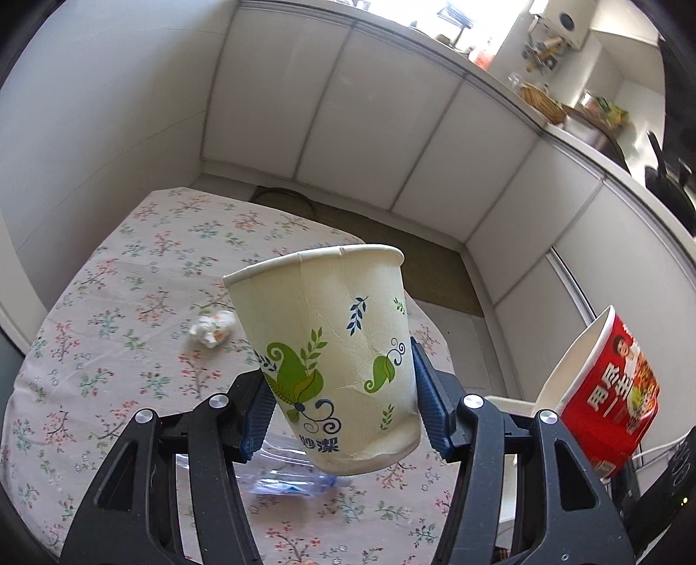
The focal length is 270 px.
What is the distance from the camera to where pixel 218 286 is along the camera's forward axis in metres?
0.33

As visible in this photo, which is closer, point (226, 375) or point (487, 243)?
point (226, 375)

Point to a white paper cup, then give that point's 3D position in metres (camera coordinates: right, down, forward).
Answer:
(331, 361), at (-0.005, 0.022, 0.076)

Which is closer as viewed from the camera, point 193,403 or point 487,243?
point 193,403

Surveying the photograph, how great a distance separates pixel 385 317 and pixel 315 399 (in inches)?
1.36

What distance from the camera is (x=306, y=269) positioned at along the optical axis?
7.3 cm

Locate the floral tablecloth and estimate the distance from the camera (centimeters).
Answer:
[131, 304], 26.1 centimeters

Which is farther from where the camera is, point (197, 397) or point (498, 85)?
point (498, 85)

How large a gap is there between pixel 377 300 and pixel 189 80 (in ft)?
2.85

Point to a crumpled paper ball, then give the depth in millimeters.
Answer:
(213, 328), 273 millimeters

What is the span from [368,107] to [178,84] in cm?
60.5

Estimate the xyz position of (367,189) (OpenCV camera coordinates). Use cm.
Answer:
(7.7, -36.5, 98.5)

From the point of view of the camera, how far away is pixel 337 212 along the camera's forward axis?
105.6 cm

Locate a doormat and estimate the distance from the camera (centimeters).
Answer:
(442, 281), 102.2 centimeters

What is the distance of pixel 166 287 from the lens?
0.30 m

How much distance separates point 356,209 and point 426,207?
0.29m

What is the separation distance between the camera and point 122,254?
0.29m

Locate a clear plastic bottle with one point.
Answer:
[287, 472]

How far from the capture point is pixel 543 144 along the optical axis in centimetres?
72.4

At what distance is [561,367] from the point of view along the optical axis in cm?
21.4

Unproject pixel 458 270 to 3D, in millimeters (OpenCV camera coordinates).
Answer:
(491, -66, 1124)

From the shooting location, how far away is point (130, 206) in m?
0.51
